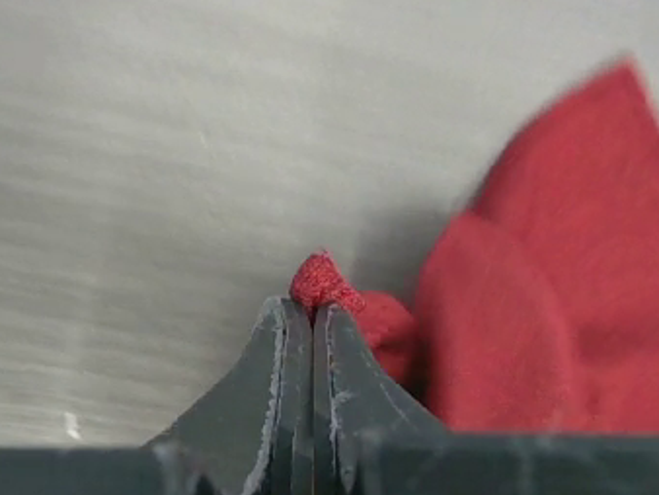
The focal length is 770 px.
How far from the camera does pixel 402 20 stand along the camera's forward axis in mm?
426

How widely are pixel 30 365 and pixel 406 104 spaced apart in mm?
234

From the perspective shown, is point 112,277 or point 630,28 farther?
point 630,28

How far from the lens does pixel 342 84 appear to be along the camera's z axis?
16.15 inches

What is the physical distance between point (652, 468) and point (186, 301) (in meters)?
0.347

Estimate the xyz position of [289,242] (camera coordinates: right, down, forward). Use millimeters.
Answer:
(-20, -3, 391)

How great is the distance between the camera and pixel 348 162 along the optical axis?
1.332 ft

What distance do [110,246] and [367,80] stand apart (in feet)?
0.532

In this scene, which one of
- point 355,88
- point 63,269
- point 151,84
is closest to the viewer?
point 63,269

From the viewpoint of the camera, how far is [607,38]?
1.537 ft

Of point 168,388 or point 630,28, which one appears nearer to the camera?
point 168,388

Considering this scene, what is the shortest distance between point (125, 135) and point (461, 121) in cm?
18.3

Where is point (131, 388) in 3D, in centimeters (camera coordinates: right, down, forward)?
(-9.3, 6.6, 35.8)

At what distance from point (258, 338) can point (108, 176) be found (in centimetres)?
26.5

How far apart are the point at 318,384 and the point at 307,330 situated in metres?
0.027

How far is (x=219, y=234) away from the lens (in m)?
0.380

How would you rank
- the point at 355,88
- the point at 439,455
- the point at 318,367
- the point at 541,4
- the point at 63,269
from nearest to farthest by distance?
the point at 439,455 → the point at 318,367 → the point at 63,269 → the point at 355,88 → the point at 541,4

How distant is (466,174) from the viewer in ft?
1.401

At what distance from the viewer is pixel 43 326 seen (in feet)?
1.148

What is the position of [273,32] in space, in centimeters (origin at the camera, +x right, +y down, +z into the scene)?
(-2.9, -11.4, 40.2)

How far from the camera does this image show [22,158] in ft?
1.167

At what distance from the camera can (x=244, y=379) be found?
10.4cm

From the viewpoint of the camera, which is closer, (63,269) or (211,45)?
(63,269)
